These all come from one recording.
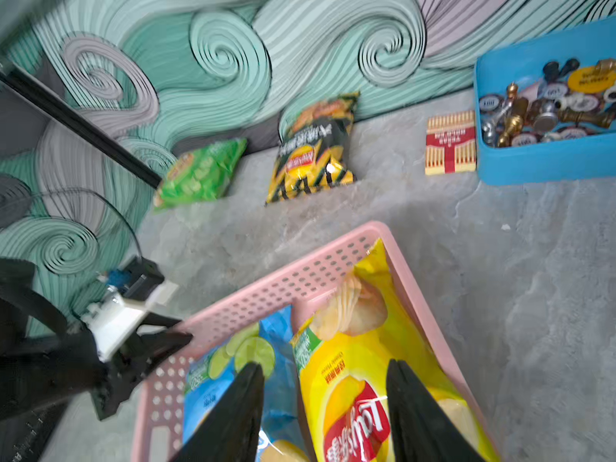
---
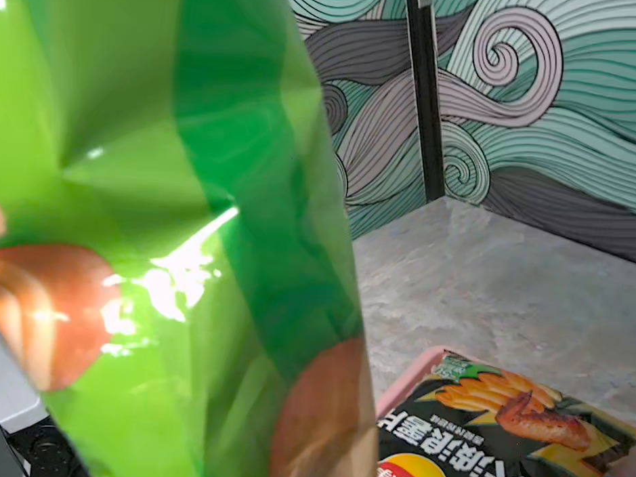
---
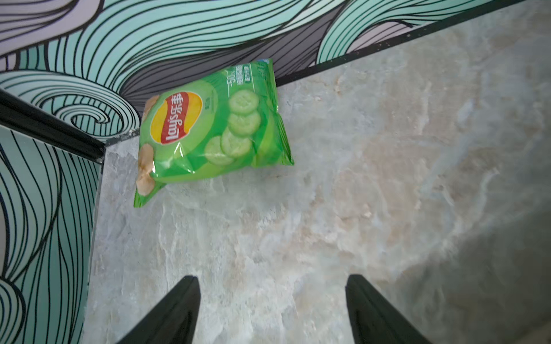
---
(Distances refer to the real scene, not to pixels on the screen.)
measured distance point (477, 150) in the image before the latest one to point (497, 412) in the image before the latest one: 62 cm
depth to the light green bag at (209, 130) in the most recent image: 22 cm
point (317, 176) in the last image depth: 25 cm
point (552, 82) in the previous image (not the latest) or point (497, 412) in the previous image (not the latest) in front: point (497, 412) in the previous image (not the latest)
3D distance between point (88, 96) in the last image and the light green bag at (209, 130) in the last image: 24 cm
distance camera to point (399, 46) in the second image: 89 cm
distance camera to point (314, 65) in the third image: 33 cm
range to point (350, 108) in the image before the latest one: 89 cm
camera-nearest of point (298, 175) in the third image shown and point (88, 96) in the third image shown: point (298, 175) in the third image shown
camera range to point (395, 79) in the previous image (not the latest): 91 cm
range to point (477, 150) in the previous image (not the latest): 90 cm
